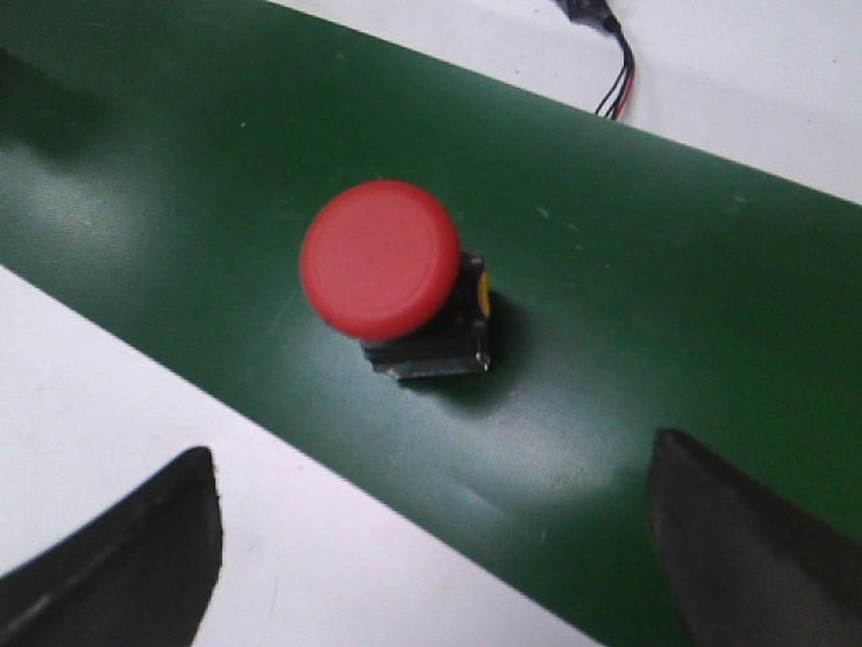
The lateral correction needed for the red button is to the left.
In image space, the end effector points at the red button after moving up.
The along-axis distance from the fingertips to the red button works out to 1.9 inches.
